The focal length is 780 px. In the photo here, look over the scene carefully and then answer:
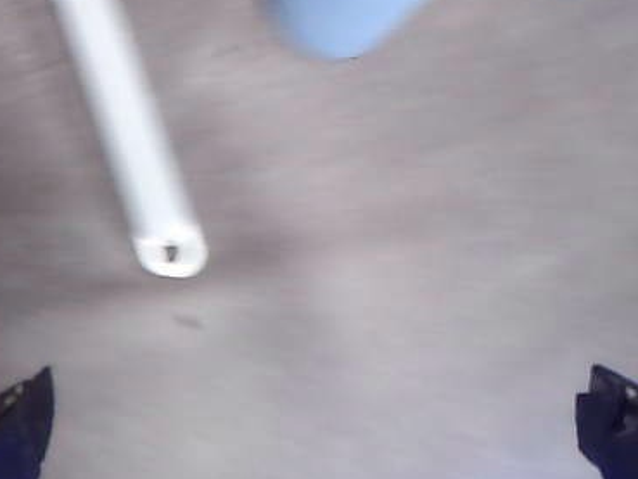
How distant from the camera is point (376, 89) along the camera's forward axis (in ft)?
1.17

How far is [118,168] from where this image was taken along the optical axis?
0.30 m

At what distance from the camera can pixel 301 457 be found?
0.30 m

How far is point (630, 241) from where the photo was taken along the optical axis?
368 millimetres

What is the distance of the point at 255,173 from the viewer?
1.072ft

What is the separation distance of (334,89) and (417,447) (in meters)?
0.16

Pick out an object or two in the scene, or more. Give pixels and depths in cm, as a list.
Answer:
- brush handle [109, 82]: 30.9 cm

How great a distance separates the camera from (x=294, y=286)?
317 millimetres

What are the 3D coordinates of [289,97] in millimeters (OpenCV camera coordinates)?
(-13, -62, 342)

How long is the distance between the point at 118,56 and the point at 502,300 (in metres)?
0.19

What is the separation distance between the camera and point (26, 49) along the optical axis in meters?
0.32

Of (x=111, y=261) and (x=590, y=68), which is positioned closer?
(x=111, y=261)

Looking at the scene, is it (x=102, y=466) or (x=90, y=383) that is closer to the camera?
(x=102, y=466)

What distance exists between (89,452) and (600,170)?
0.855ft

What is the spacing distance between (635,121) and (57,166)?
0.27 m

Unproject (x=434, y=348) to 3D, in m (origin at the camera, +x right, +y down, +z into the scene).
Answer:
(0.048, 0.045, 0.325)

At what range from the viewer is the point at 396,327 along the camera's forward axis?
32.3 cm

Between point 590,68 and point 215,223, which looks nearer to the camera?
point 215,223
